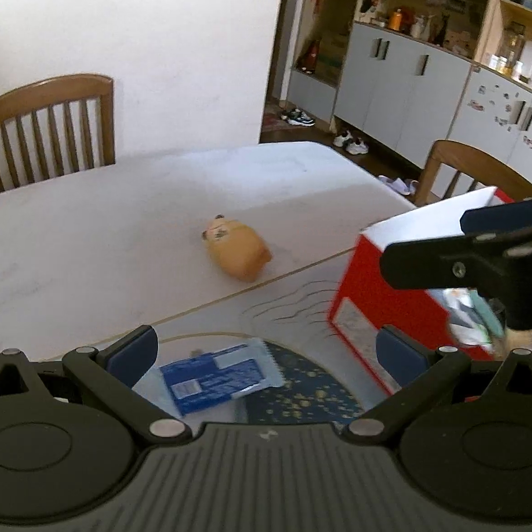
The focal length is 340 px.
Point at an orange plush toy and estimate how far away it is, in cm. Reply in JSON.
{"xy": [238, 250], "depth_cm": 32.1}
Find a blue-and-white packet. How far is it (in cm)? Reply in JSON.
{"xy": [213, 373], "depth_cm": 24.8}
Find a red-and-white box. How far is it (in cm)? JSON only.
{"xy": [389, 303], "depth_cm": 24.4}
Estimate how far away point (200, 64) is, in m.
1.045
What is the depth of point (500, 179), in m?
0.722
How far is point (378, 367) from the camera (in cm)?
27.0
